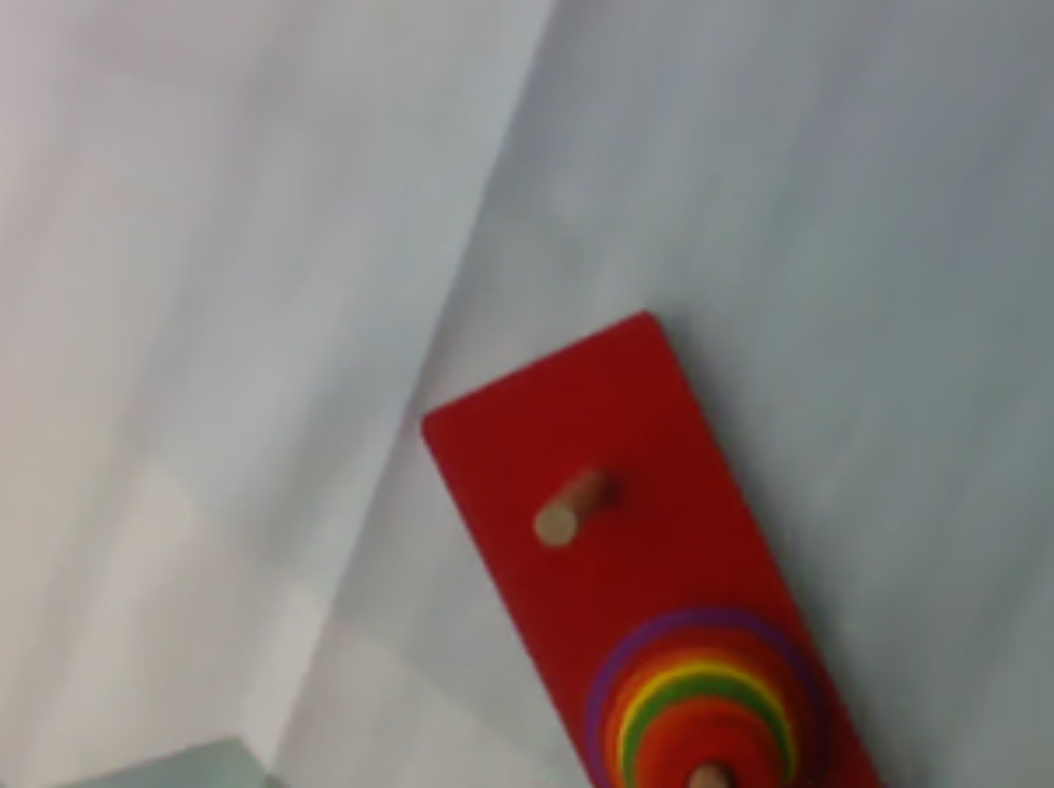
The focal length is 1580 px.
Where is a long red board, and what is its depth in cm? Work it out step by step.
Location: (628, 411)
Edges: (541, 675), (772, 565)
Size in pixels = sqrt((772 - 541)**2 + (675 - 565)**2) = 256 px
True size ~ 5.7 cm
Depth = focal length * true size / size in pixels = 1580 * 5.7 / 256 = 35.2 cm
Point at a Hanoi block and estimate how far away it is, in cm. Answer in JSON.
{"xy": [681, 747], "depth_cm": 30.7}
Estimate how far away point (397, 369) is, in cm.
36.2
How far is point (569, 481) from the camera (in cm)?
35.3
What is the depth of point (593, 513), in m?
0.351
